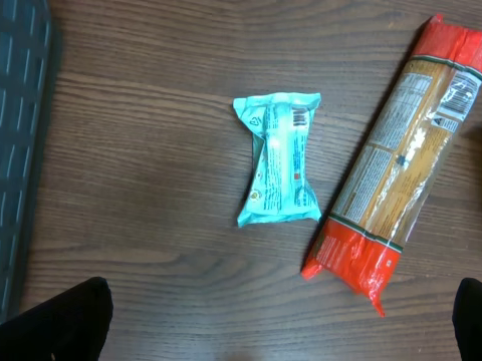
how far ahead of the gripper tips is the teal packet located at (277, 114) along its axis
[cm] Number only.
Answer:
22.8
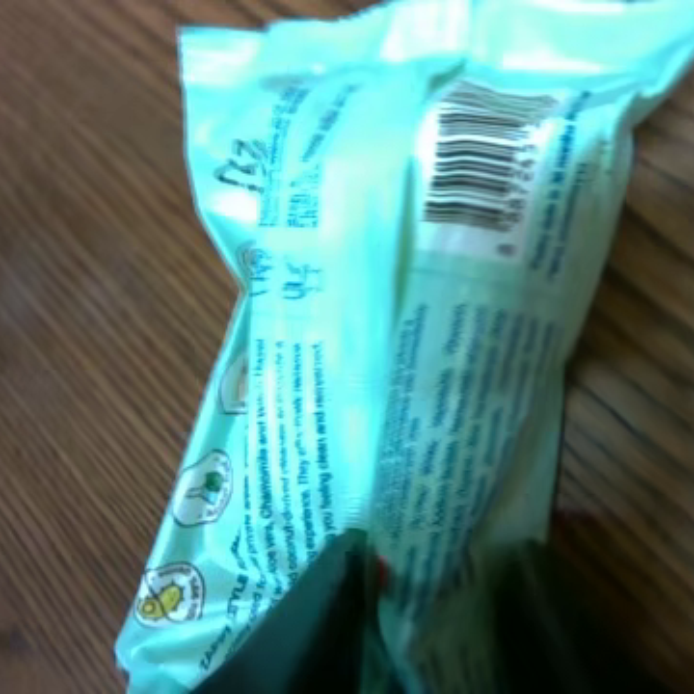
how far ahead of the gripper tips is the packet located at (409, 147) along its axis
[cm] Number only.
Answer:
1.3
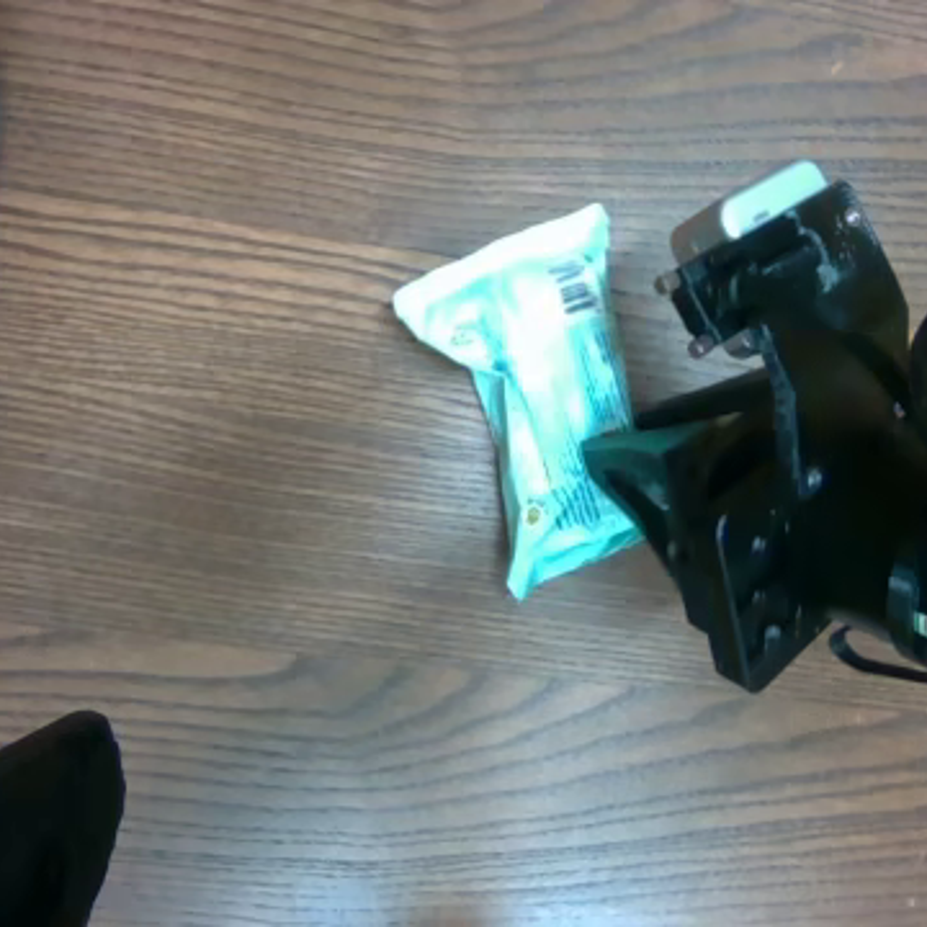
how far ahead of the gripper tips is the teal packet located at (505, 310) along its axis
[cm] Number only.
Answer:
23.0
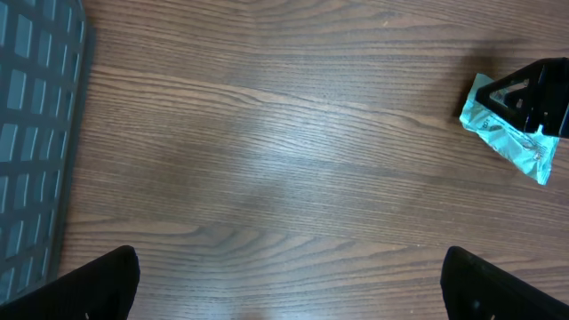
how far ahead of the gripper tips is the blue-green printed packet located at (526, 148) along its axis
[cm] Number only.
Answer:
23.1
